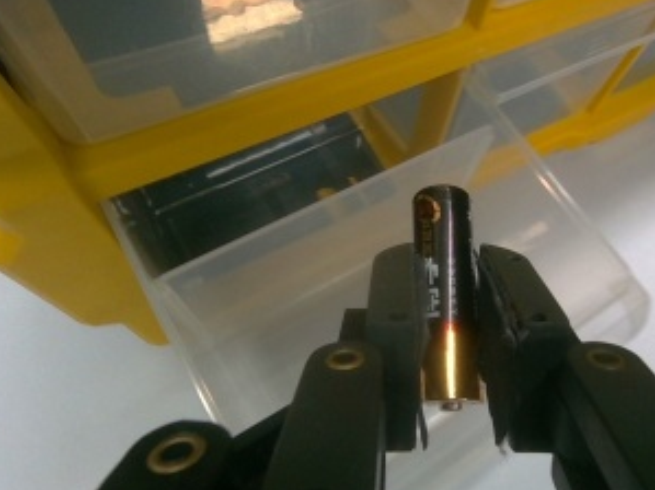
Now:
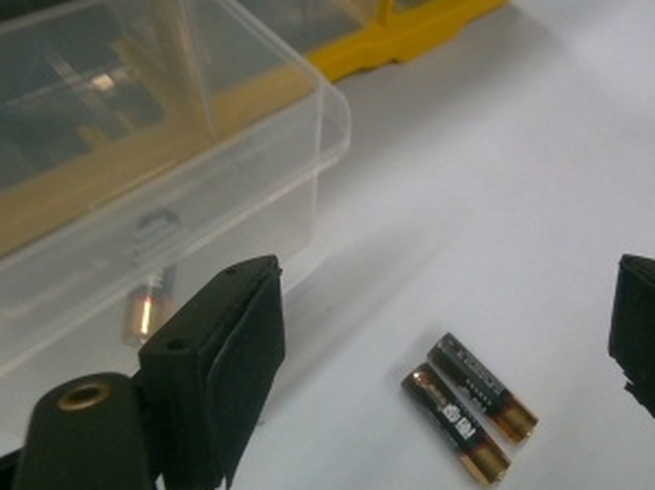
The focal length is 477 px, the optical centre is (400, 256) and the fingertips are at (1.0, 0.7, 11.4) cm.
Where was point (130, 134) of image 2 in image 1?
[365, 208]
